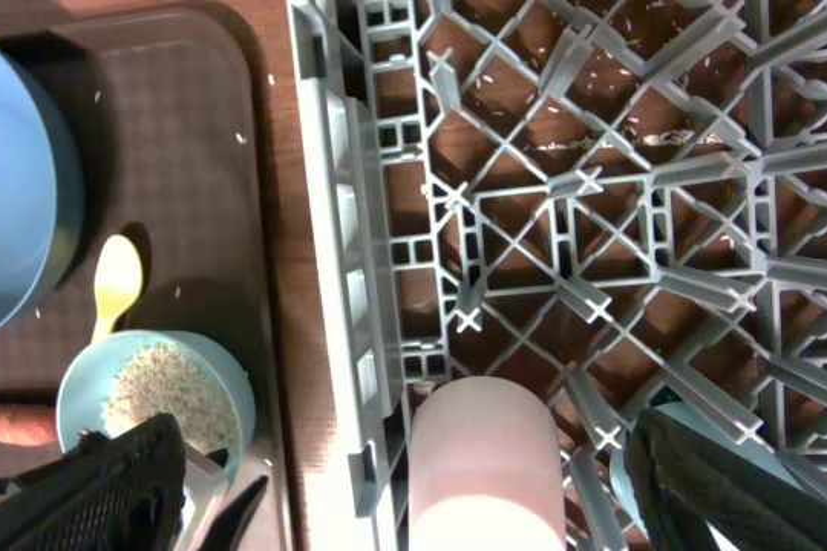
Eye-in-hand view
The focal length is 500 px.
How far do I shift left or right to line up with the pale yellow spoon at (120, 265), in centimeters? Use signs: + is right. -17.9
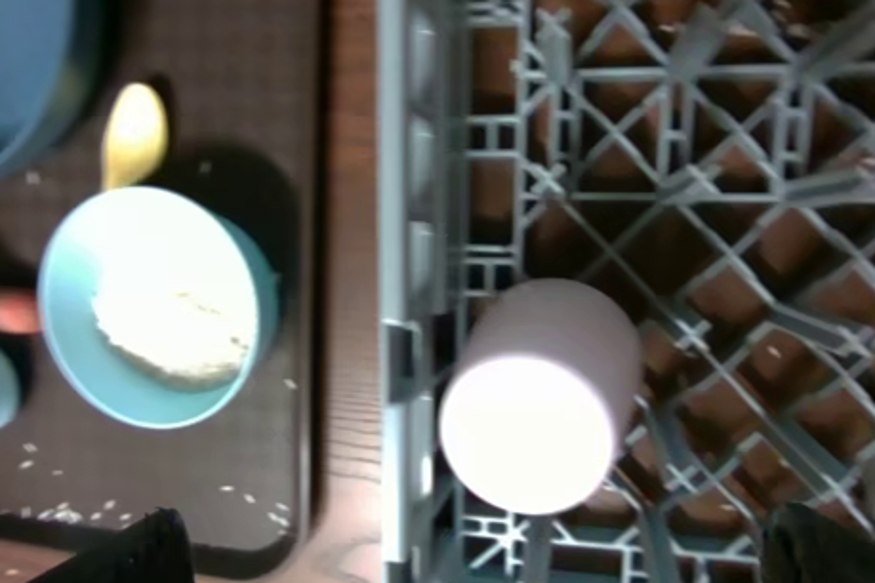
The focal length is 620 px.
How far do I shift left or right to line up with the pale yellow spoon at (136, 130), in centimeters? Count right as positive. -17.7
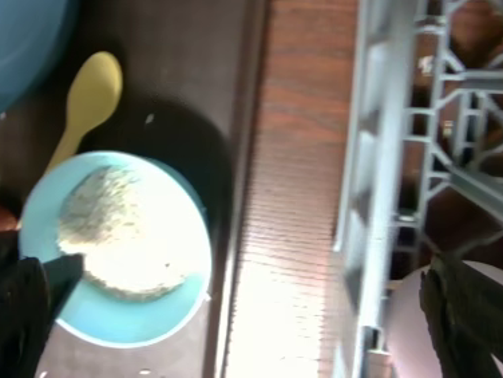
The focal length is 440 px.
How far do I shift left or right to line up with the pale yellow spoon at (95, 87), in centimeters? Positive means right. -8.7
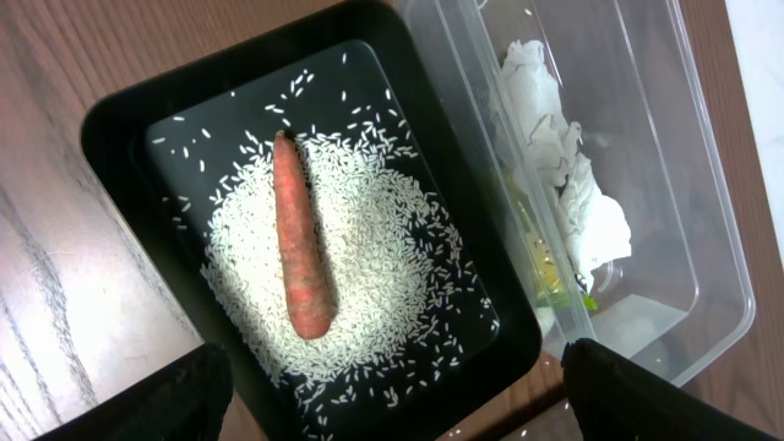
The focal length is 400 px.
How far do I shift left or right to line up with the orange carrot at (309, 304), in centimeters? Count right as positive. -5.3
